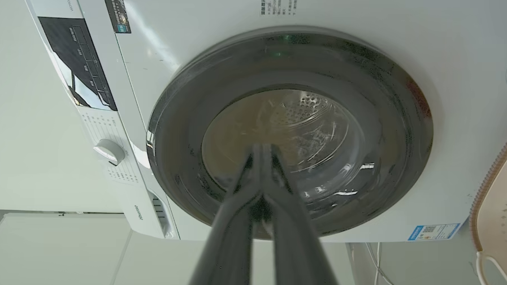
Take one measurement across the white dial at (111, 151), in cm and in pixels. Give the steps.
Actual span ≈ 5.3 cm
Edges: (99, 142), (122, 160)
Span in the image = √((122 − 99)² + (160 − 142)²) = 29 px
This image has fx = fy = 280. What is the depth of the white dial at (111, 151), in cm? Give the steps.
Distance from the camera = focal length × actual span / span in the image = 280 × 5.3 / 29 = 51.2 cm
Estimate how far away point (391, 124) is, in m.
0.460
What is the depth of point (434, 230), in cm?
72.6
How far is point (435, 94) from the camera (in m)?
0.465
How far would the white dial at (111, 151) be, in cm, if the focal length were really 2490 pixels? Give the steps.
Distance from the camera = focal length × actual span / span in the image = 2490 × 5.3 / 29 = 455.1 cm
